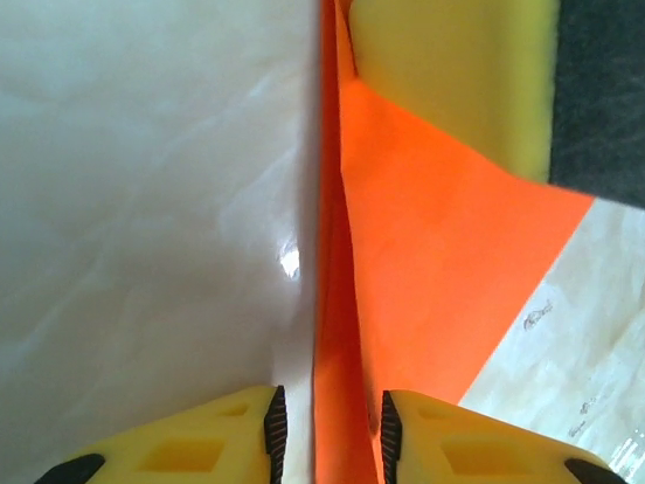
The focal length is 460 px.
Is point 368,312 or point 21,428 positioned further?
point 368,312

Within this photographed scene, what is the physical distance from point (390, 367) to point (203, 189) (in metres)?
0.066

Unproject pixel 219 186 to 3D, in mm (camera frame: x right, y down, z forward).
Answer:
(-18, -10, 79)

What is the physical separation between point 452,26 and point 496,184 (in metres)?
0.062

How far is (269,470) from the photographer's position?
0.278 feet

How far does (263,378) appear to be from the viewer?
0.313ft

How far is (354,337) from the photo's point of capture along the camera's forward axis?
0.345ft

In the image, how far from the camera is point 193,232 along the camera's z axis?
79 millimetres

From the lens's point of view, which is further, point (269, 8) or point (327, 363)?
point (327, 363)

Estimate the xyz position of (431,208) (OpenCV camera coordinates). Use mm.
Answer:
(25, -8, 106)

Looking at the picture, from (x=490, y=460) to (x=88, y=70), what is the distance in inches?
3.29

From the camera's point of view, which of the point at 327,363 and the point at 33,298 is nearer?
the point at 33,298

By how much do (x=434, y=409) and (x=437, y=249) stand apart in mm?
43

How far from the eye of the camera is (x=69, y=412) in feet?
0.251

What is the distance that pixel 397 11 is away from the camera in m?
0.068

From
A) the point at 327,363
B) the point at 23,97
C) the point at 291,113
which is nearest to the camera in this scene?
the point at 23,97

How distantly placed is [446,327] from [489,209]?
0.108 feet

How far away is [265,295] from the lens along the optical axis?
0.090m

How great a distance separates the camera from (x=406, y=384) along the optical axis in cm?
11.9

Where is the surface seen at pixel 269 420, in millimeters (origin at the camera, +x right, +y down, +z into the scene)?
(-9, 32, 82)

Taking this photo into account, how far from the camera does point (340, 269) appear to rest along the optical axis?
9.8 cm

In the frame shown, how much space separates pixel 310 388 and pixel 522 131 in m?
0.070

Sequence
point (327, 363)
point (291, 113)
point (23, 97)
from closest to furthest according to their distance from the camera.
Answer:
point (23, 97), point (291, 113), point (327, 363)
